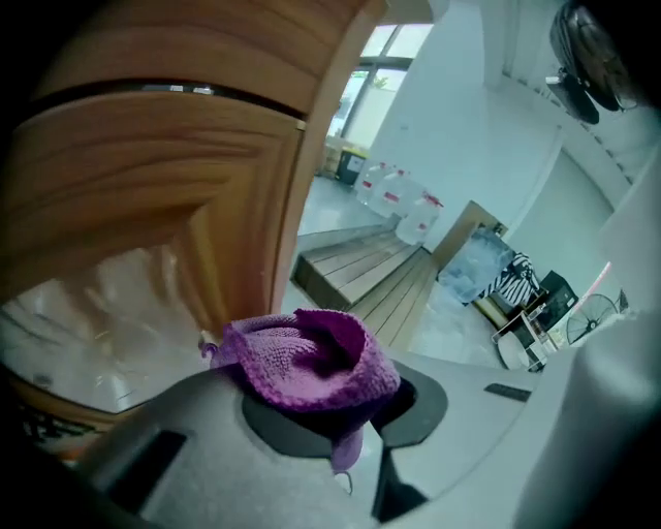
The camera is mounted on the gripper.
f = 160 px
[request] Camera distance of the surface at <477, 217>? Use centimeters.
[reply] approx. 151.8 centimeters
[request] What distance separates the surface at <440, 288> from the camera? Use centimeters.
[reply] approx. 155.2 centimeters
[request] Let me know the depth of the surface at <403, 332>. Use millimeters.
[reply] approx. 770 millimeters
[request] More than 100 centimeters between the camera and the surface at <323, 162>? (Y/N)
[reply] Y
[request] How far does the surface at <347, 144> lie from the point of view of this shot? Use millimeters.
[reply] approx. 2368 millimeters
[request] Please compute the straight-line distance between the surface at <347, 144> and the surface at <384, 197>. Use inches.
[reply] approx. 66.8 inches
